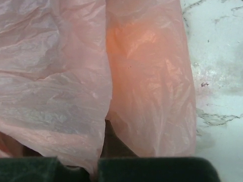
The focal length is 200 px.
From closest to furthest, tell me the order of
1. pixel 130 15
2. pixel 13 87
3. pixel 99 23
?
1. pixel 13 87
2. pixel 99 23
3. pixel 130 15

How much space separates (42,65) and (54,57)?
0.041ft

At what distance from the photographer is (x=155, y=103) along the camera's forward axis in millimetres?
186

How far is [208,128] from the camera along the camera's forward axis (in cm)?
20.2

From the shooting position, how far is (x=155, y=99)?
7.37 inches

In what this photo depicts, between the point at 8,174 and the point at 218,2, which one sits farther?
the point at 218,2

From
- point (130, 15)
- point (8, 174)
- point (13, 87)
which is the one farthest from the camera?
point (130, 15)

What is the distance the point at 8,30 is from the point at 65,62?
0.189ft

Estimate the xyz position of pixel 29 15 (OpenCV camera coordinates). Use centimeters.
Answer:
(-8.2, -6.8, 17.0)

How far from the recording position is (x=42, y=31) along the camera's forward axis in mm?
172

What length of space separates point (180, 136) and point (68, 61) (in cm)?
12.7

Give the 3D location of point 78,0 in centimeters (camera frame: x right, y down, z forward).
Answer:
(-3.9, -8.2, 17.5)

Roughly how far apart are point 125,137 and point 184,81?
80 millimetres

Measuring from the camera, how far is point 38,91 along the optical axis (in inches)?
5.91

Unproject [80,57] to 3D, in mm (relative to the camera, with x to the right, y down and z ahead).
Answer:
(-37, -30, 173)

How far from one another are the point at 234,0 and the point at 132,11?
0.102 meters

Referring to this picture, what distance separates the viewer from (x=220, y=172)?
20.0 centimetres

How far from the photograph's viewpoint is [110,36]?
0.662 ft

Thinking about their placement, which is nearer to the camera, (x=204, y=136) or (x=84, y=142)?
(x=84, y=142)

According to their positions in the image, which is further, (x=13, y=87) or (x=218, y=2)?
(x=218, y=2)

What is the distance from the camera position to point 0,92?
145mm

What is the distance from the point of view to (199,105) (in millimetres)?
203

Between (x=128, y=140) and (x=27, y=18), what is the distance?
0.143 meters
